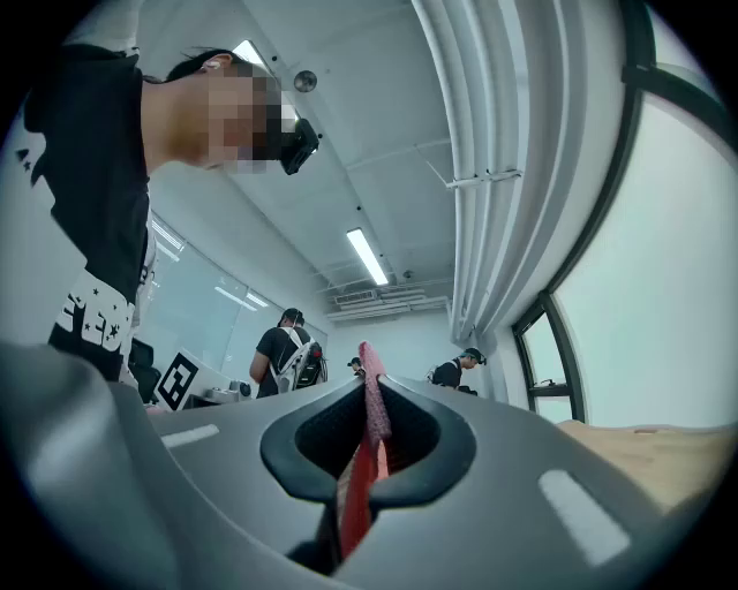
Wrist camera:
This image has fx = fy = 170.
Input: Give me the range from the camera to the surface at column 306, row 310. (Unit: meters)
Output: 3.325
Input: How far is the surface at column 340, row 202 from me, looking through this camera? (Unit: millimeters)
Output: 2205
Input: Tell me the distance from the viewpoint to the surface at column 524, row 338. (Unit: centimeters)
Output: 167.9
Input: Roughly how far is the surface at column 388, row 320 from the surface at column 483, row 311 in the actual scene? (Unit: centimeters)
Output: 204.6
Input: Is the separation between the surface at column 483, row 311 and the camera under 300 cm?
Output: Yes
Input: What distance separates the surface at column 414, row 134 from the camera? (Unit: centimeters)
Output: 135.2
